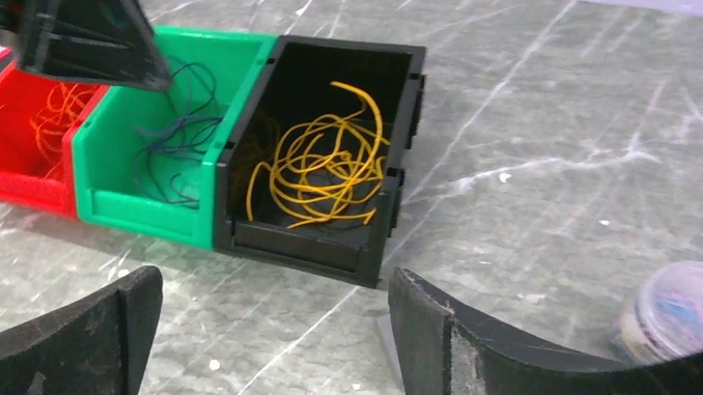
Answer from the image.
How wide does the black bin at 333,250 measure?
121 millimeters
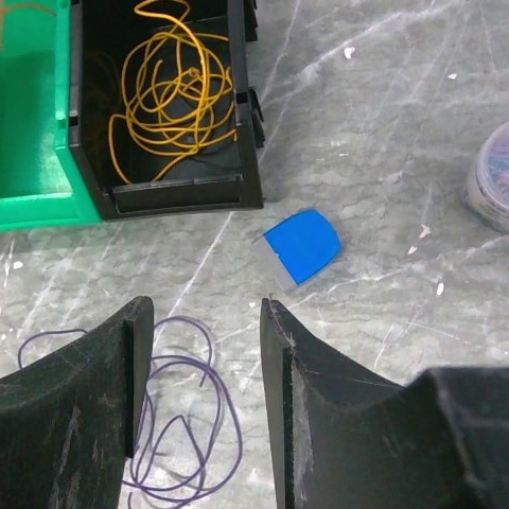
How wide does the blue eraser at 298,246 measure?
51 millimeters
